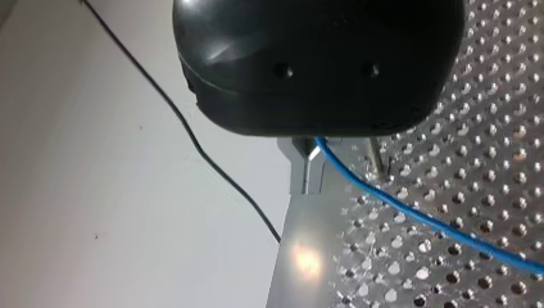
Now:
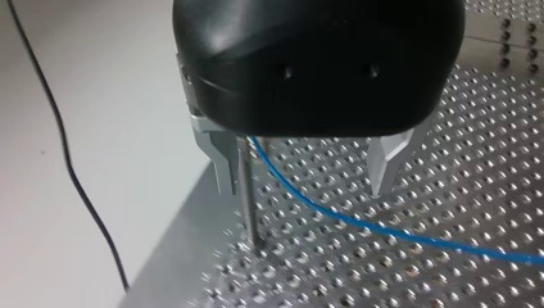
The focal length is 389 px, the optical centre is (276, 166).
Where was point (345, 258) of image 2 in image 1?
[476, 162]
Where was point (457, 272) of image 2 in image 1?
out of view
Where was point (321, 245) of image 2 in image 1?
[449, 155]
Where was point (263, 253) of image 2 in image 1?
[391, 177]
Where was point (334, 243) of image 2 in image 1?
[460, 150]
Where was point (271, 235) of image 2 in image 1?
[393, 159]
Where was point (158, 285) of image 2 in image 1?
[306, 227]
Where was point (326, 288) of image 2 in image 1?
[464, 194]
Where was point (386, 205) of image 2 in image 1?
[507, 97]
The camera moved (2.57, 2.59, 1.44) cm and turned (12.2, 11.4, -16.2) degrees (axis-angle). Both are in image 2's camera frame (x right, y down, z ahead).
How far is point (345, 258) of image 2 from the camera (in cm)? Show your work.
Same point in image 1: (476, 162)
Lens distortion: small
Corrected for the turn = (476, 162) rotated by (-12.2, -11.4, 16.2) degrees = (374, 286)
Disparity in x = 374 − 345 = 29 px
Pixels from centre = 374 − 276 = 98 px
Depth = (focal length × move right − pixels from centre × move ahead) ÷ disparity = (389 × 2.57 − 98 × 1.44) ÷ 29 = (999.73 − 141.12) ÷ 29 = 858.61 ÷ 29 = 29.6 cm
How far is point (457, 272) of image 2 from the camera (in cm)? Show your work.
Same point in image 1: out of view, so can't triangulate
Estimated depth ≈ 29.5 cm
